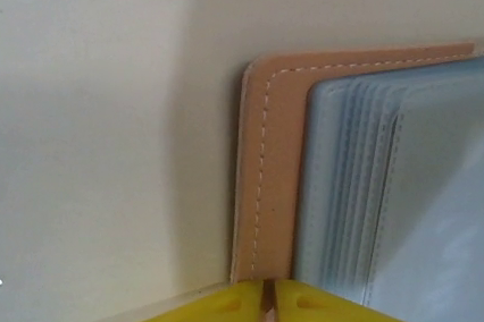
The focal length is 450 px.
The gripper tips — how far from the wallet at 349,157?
36 millimetres

